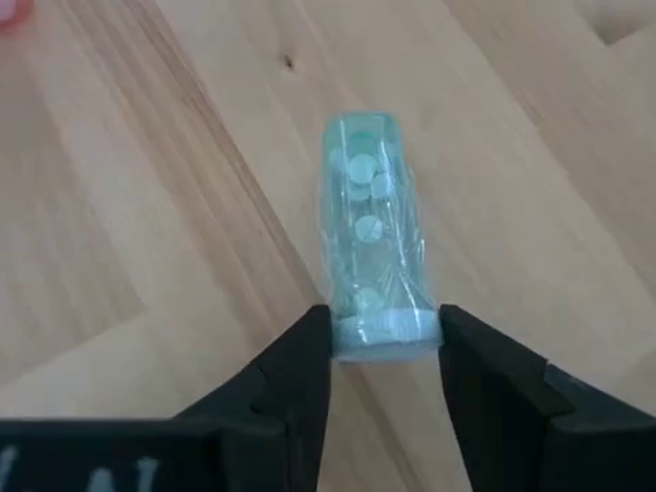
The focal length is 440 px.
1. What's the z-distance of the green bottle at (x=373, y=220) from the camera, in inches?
4.5 inches
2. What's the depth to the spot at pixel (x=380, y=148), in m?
0.122 metres
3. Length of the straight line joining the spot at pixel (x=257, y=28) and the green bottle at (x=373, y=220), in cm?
8.9 centimetres
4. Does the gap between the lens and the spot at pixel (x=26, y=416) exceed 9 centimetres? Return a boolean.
true
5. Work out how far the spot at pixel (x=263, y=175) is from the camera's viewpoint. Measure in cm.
14.2 centimetres
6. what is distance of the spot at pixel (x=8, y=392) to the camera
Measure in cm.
12.5 centimetres
